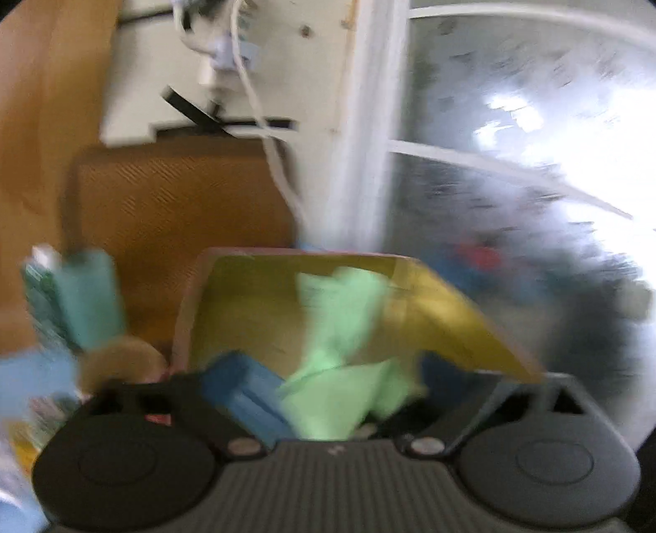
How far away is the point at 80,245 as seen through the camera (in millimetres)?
306

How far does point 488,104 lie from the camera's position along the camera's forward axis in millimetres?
377

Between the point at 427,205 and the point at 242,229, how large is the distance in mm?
307

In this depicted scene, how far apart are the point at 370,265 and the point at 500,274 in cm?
20.6

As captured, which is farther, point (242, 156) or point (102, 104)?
point (242, 156)

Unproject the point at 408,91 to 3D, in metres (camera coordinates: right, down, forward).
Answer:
(0.142, -0.318, 0.482)

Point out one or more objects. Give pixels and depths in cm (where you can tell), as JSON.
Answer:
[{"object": "round tub", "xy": [119, 362], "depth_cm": 21.1}, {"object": "light green cloth", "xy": [340, 324]}, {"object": "pink biscuit box", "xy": [252, 312], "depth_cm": 39.4}, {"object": "frosted window", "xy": [527, 171]}]

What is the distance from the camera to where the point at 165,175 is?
35.4cm

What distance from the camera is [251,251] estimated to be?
16.22 inches

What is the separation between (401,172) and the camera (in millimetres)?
532

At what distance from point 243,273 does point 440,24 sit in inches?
21.13

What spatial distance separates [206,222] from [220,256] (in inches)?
2.49

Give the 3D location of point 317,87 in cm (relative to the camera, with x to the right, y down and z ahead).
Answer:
(-2.0, -32.0, 48.5)

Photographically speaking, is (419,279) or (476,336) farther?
(419,279)

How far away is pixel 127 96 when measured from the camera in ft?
0.97

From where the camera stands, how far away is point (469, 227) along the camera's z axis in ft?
1.48

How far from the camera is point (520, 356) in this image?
0.26 metres

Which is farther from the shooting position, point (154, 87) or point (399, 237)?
point (399, 237)
